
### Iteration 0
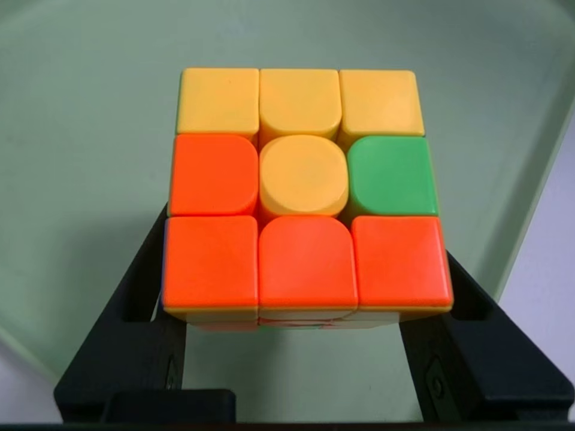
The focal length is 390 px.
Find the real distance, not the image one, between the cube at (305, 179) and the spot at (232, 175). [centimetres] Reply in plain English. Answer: Close to 1.6 centimeters.
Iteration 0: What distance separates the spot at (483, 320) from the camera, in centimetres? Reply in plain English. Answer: It's roughly 8.9 centimeters from the lens.

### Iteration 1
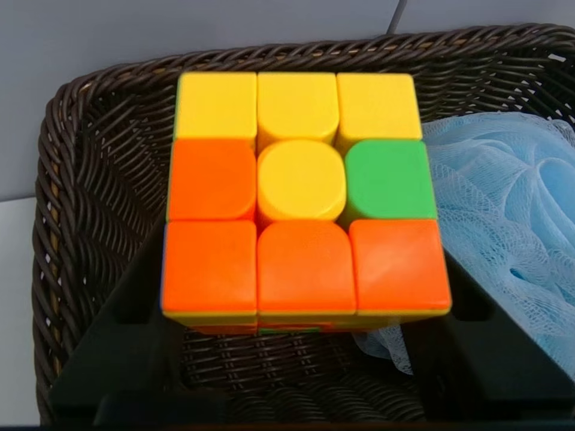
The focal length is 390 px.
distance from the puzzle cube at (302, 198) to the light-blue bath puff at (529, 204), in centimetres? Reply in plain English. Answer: My estimate is 11.5 centimeters.
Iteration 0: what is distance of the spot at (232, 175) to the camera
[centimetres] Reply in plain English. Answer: Roughly 8.5 centimeters.
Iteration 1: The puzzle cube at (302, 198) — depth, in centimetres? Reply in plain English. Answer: 8.4 centimeters.
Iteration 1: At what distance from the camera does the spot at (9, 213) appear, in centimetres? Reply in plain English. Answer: About 25.4 centimeters.
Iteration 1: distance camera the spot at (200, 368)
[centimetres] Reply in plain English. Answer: 21.8 centimeters, roughly.
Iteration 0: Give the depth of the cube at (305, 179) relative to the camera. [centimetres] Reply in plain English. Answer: The camera is 8.6 centimeters from the cube at (305, 179).
